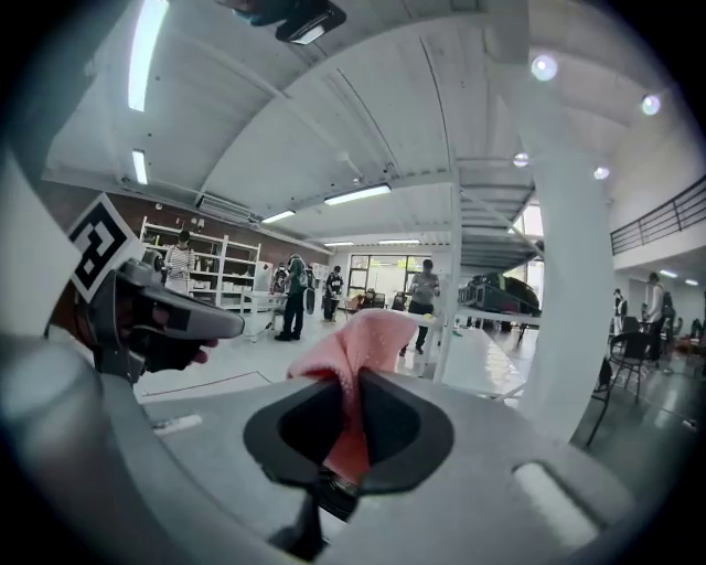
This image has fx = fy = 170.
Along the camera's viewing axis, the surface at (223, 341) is 82.2 in out.
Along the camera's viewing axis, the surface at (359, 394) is 3.8 in out.
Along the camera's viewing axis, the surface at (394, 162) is 78.5 in out.
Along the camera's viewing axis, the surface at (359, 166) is 85.4 in out.
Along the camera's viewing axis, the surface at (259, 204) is 135.6 in out.
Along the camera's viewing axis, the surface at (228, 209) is 126.5 in out.
